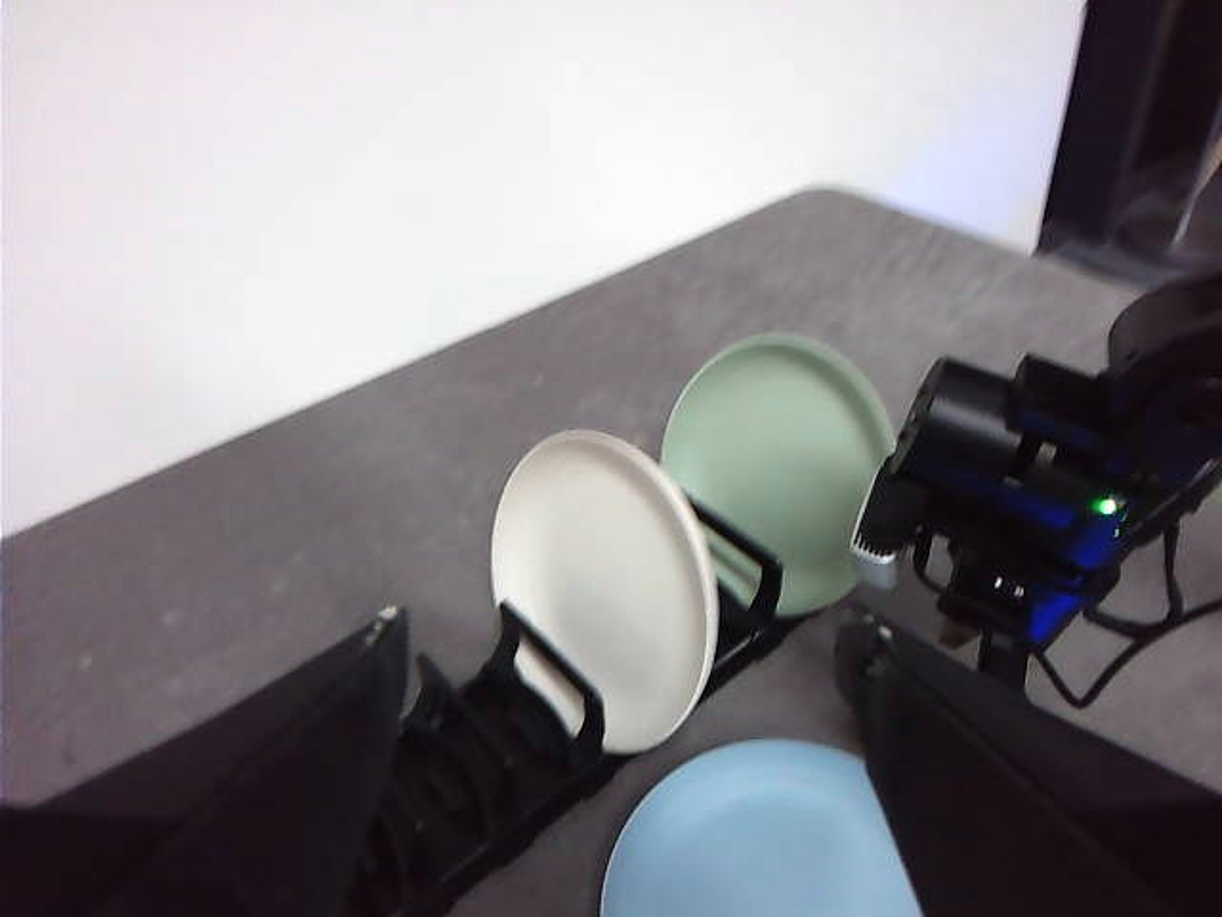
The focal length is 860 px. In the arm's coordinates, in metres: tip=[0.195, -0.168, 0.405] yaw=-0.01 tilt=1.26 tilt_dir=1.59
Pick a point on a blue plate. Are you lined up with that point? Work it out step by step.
Blue plate: at (766, 843)
Spot straight below the gripper: below the image
Error right in the image ≈ 0.052 m
Error up in the image ≈ 0.177 m
Image right, in the arm's axes = (cos(yaw), sin(yaw)) = (cos(-0.01), sin(-0.01)) = (1.000, -0.010)
Image up, in the arm's axes = (-sin(yaw), cos(yaw)) = (0.010, 1.000)
Move = error right × image right + error up × image up = 0.052 × (1.000, -0.010) + 0.177 × (0.010, 1.000) = (0.054, 0.176) m
New position = tip + move = (0.195, -0.168) + (0.054, 0.176) = (0.249, 0.008) m
Length of the move = √(0.054² + 0.176²) = 0.184 m
Lined up (within 0.02 m)? 0.184 ≥ 0.02, so no
